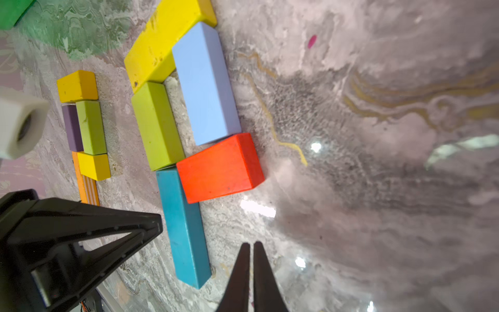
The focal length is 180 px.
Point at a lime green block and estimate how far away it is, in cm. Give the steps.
Position in the image: (149, 100)
Edges: (144, 83), (168, 165)
Span in the image = sqrt((168 - 144)^2 + (165 - 83)^2) = 85 px
True span: about 6.1 cm
Depth = focal length * true span / span in the image = 180 * 6.1 / 85 = 12.9 cm
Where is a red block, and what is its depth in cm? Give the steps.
Position in the image: (222, 171)
Edges: (212, 146), (227, 194)
Span in the image = sqrt((227 - 212)^2 + (194 - 146)^2) = 50 px
True span: about 2.8 cm
Depth = focal length * true span / span in the image = 180 * 2.8 / 50 = 10.1 cm
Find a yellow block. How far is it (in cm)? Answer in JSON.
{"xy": [77, 86], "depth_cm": 20.7}
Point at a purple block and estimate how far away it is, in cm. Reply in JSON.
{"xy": [70, 114], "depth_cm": 24.0}
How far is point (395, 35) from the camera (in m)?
0.066
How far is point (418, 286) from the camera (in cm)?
7.4
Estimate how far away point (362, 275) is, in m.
0.085
